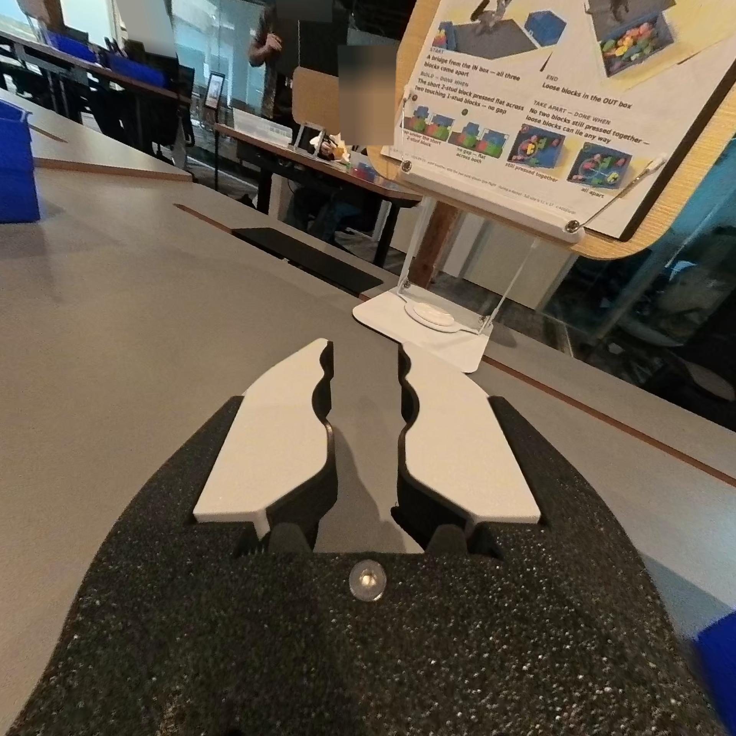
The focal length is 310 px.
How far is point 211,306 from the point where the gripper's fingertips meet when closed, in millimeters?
235

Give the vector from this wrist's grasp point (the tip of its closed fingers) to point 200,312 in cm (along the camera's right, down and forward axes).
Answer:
(-15.8, -4.2, 15.0)

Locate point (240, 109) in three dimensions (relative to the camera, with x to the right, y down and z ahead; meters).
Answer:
(-1.743, -3.552, 4.236)

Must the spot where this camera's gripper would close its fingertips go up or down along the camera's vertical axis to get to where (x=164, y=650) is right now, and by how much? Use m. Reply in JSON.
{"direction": "down", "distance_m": 0.048}

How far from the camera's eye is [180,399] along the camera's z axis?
0.206 metres

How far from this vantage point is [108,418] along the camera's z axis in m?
0.180

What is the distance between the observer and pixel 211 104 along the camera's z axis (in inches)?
120.63

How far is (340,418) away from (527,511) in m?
0.182

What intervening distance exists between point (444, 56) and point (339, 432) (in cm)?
42.4

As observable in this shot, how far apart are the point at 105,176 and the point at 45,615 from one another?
700 millimetres

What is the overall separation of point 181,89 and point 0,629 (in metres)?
4.006

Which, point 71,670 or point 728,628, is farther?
point 728,628

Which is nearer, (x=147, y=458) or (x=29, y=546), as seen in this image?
(x=29, y=546)

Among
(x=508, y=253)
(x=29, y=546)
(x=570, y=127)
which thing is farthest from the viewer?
(x=508, y=253)

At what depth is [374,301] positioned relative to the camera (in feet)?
1.424

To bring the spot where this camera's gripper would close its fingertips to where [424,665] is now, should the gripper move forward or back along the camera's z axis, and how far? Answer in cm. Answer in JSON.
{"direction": "back", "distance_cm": 10.3}

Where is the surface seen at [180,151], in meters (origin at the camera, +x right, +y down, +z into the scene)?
(-1.680, -1.941, 2.770)

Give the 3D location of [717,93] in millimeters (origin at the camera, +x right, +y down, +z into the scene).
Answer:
(306, -241, 270)

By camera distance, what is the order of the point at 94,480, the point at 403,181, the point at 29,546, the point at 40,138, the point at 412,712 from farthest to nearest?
the point at 40,138 → the point at 403,181 → the point at 94,480 → the point at 29,546 → the point at 412,712

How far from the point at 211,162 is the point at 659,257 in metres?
5.849

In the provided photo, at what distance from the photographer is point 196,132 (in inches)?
172.27

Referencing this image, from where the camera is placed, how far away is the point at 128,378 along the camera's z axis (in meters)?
0.207

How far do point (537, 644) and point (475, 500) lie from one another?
0.96 inches

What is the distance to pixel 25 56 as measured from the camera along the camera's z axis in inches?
96.83

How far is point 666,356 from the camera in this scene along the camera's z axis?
2.258 feet

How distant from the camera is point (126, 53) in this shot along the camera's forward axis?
8.534 ft

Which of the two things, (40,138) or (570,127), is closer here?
(570,127)
